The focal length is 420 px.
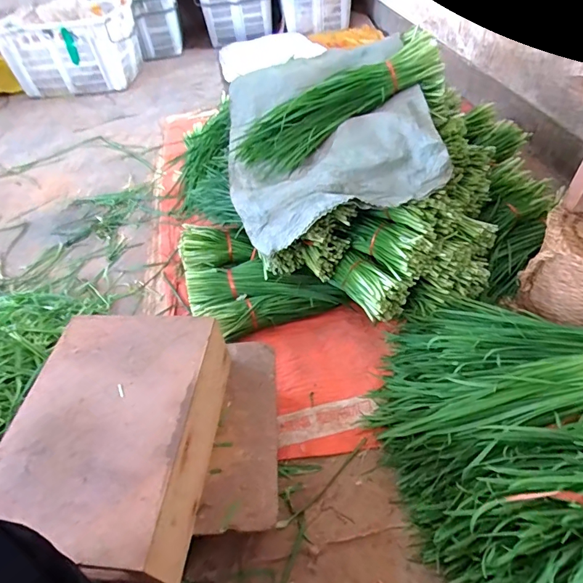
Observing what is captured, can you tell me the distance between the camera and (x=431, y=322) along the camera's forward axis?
2.922 ft

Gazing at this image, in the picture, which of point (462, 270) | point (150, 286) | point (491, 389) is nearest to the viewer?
point (491, 389)

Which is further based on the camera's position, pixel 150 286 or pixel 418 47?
pixel 150 286

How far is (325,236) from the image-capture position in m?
0.920

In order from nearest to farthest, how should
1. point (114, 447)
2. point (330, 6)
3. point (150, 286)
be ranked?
point (114, 447), point (150, 286), point (330, 6)

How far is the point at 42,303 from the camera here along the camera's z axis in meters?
1.131

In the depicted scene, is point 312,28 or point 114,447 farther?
point 312,28

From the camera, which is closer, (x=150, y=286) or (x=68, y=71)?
(x=150, y=286)

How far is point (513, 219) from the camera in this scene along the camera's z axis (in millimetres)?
1079

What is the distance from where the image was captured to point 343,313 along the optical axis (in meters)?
1.023

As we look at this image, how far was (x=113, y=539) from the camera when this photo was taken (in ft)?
1.610

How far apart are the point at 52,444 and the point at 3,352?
1.489ft

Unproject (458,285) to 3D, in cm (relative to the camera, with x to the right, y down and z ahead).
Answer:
(37.3, -1.3, 94.1)

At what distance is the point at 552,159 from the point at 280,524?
132.2 centimetres

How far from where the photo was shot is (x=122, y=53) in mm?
2085

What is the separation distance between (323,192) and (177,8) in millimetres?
2189

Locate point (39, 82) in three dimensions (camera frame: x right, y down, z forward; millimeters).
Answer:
(-1216, -1005, 2025)

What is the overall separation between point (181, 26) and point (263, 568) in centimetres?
270.9

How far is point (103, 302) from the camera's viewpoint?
114.5cm

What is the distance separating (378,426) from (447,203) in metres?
0.465

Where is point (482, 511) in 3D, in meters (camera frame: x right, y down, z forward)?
(0.274, 0.316, 0.604)

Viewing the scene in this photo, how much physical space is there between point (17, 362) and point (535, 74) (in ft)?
5.467

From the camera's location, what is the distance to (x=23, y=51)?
6.573 ft
